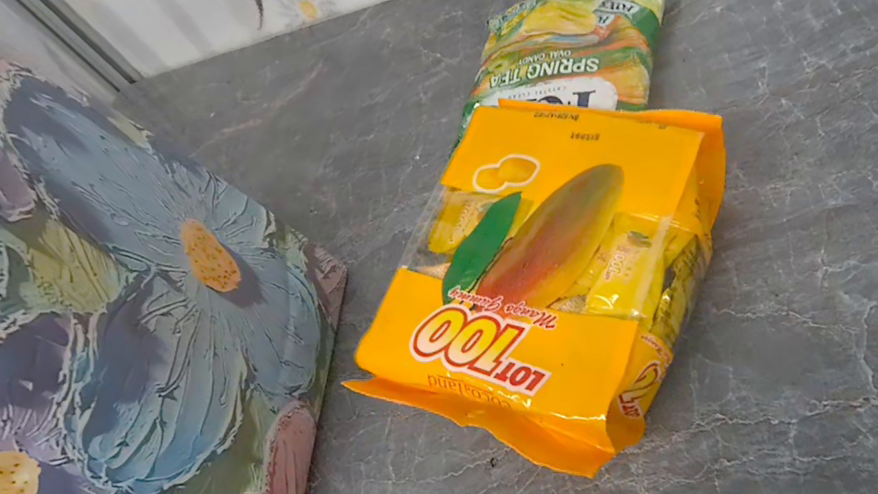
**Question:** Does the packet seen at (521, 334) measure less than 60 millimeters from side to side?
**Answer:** No

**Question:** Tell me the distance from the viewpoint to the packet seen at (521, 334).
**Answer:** I'd estimate 27.3 centimeters.

